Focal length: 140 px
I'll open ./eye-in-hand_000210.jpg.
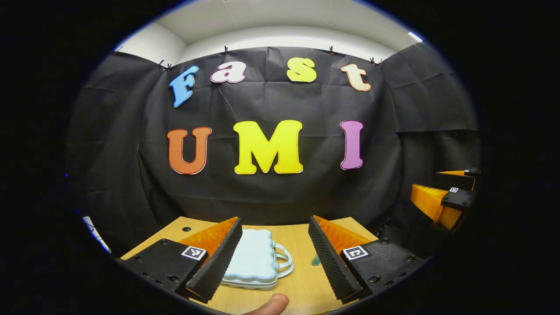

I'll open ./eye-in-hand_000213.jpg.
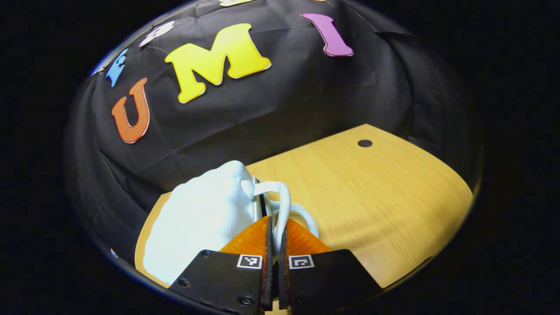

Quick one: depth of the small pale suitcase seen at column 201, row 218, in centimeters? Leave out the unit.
13.2
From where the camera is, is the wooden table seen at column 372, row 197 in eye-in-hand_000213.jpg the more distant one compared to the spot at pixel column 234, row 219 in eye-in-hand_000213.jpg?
yes
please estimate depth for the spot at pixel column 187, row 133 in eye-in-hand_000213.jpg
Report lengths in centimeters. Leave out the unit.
41.0
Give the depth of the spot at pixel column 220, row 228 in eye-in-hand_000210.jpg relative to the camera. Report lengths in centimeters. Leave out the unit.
10.7
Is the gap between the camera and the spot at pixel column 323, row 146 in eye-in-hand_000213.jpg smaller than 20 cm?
no
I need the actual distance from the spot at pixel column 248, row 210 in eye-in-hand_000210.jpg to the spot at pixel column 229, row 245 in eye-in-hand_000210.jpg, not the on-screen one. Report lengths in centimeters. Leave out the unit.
63.4
